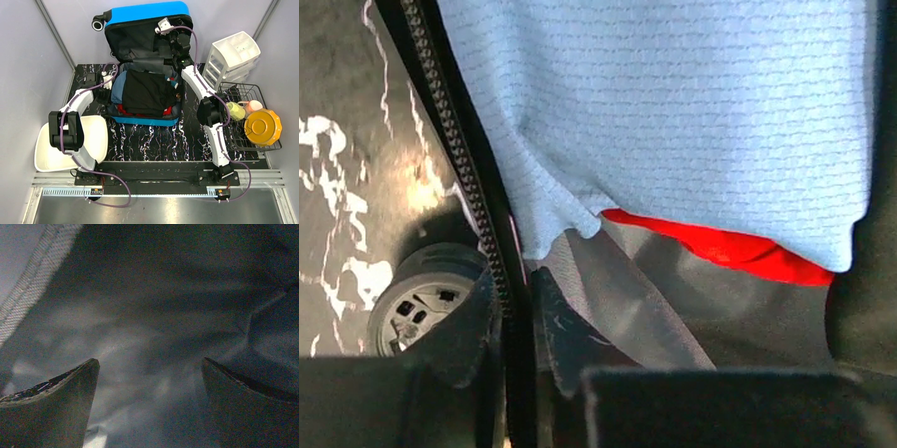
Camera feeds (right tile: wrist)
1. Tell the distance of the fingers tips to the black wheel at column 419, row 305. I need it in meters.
Around 0.068 meters.
